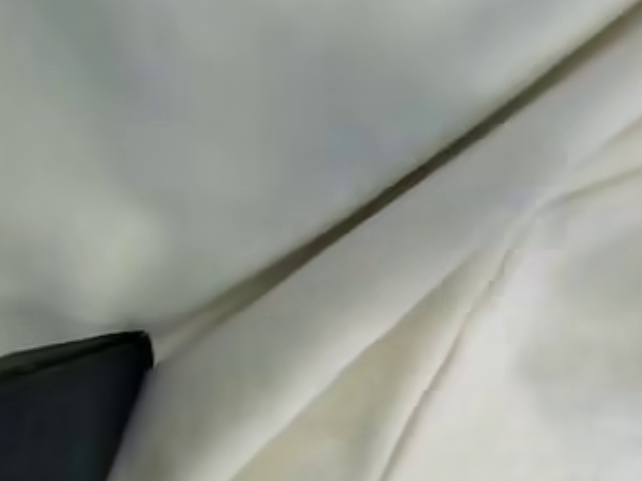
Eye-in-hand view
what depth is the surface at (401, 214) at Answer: 0.092m
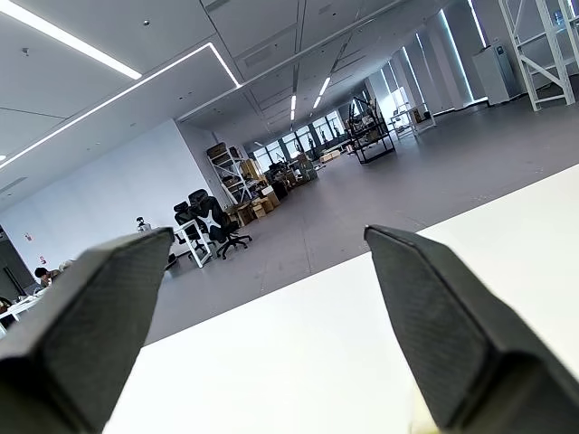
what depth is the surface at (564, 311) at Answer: 0.245m
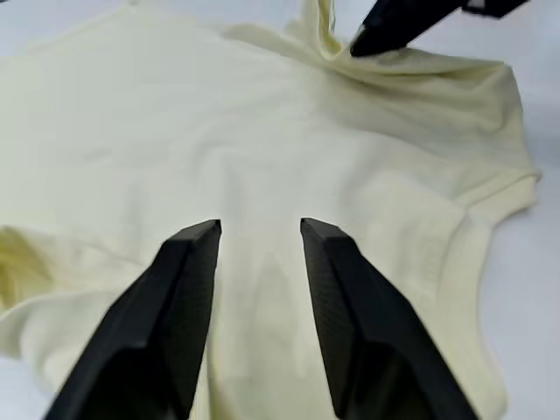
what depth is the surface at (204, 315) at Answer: 0.077m
